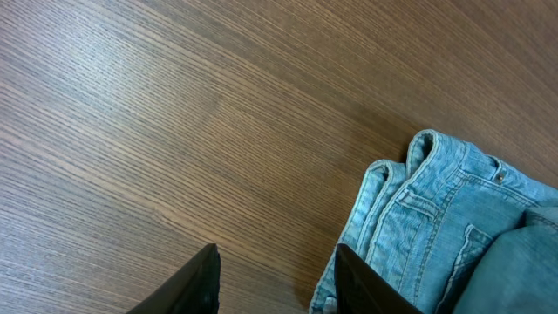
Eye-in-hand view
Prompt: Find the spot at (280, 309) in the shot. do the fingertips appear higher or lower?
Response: higher

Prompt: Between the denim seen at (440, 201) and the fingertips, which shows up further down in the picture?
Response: the fingertips

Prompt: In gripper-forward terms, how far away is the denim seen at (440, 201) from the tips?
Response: 12.0 cm

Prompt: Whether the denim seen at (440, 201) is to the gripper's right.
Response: yes

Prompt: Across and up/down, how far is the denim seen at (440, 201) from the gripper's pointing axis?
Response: right 13.2 cm, down 6.1 cm

